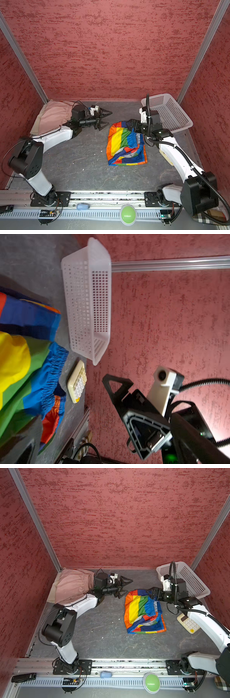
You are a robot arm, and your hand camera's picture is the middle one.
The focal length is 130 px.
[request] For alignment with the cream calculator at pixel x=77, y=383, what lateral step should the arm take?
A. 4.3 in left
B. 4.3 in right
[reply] A
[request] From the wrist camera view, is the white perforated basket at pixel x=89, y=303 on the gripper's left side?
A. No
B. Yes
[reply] B
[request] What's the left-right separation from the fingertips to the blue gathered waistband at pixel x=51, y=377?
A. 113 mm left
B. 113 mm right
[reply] A
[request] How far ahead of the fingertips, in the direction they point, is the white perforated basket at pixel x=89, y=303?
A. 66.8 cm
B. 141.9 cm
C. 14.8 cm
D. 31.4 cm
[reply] D
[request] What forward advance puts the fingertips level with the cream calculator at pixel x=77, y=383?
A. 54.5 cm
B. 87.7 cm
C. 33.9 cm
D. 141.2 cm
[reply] C
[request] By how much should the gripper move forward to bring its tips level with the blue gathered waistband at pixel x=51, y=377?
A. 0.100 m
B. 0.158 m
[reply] B
